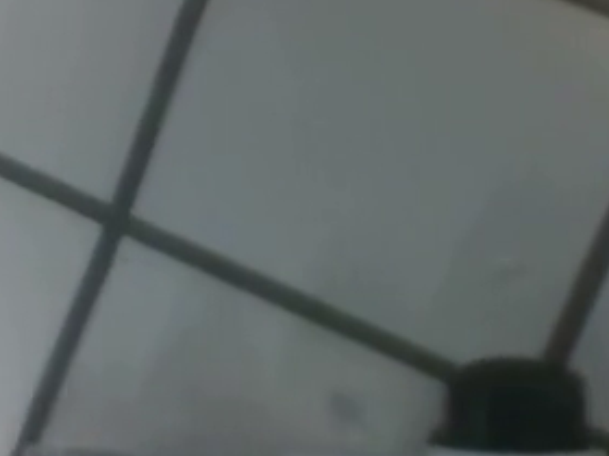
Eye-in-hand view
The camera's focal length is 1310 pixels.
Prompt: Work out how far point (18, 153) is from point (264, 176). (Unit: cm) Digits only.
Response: 3.1

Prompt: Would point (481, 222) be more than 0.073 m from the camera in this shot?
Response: Yes

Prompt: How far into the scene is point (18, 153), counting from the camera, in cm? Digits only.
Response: 15.8

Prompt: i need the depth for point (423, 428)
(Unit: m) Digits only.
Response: 0.143

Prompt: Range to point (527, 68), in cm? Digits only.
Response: 14.5

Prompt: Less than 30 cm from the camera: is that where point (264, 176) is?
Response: Yes

